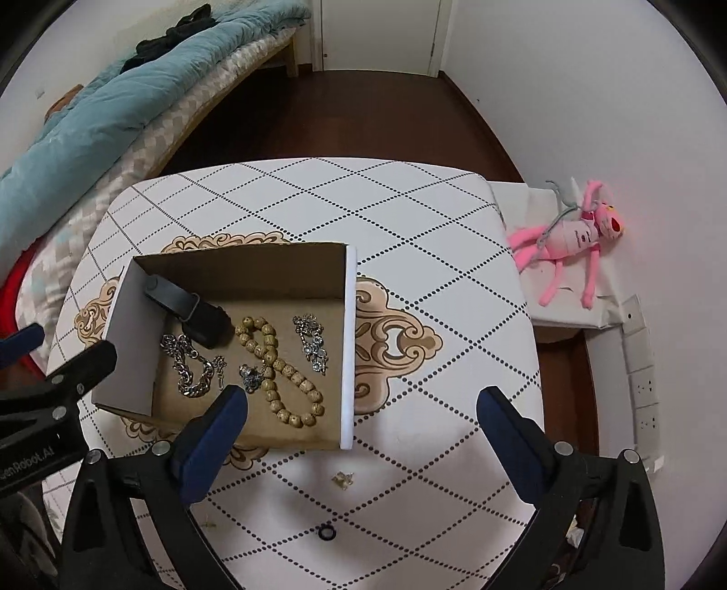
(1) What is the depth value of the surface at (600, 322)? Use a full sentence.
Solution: The photo places the surface at (600, 322) at a depth of 20.3 in.
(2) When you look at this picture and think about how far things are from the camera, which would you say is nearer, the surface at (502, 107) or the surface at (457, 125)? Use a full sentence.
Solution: In the depth comparison of the surface at (502, 107) and the surface at (457, 125), the closer one is the surface at (502, 107).
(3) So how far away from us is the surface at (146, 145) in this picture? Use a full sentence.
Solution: The range from the camera to the surface at (146, 145) is 14.9 in.
